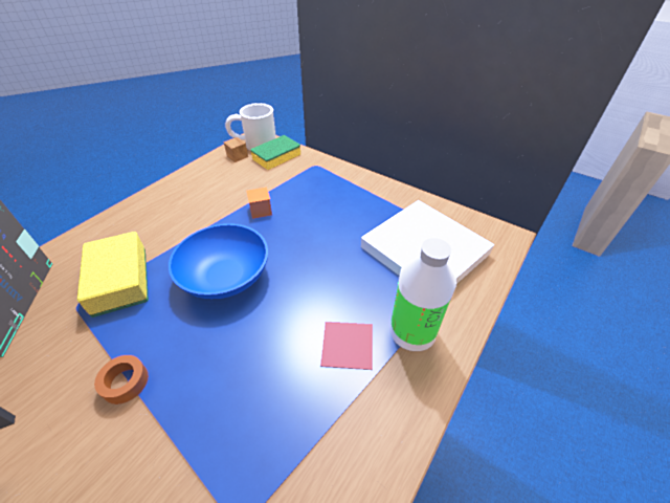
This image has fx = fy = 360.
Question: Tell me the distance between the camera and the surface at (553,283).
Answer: 151.8 cm

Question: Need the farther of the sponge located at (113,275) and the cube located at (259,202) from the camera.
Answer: the cube

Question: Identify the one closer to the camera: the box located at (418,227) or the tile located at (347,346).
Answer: the tile

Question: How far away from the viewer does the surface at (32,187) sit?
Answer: 198.1 cm

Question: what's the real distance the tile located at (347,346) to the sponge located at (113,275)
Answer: 32.9 cm

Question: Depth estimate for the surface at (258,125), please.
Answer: 75.0 cm

